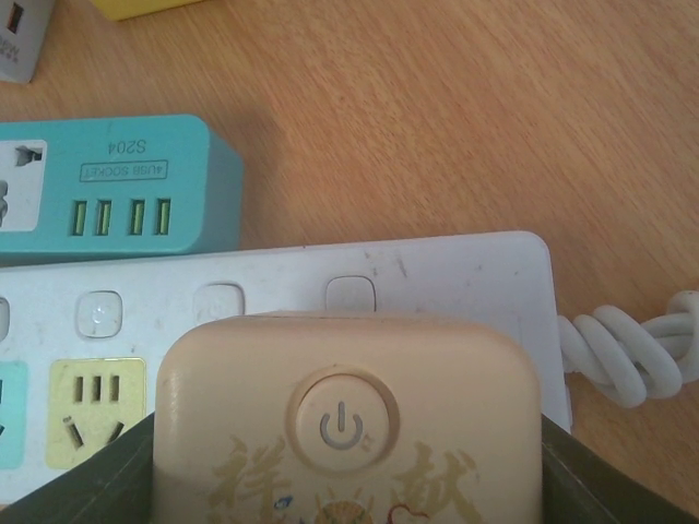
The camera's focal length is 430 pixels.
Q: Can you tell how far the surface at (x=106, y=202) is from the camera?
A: Maybe 14.6 cm.
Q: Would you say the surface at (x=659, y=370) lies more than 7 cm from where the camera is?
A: yes
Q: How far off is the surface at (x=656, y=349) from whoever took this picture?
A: The surface at (x=656, y=349) sits about 12.0 cm away.
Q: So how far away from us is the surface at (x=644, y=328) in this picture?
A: That's 12.8 cm.
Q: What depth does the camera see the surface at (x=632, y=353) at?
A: Estimated at 12.1 cm.
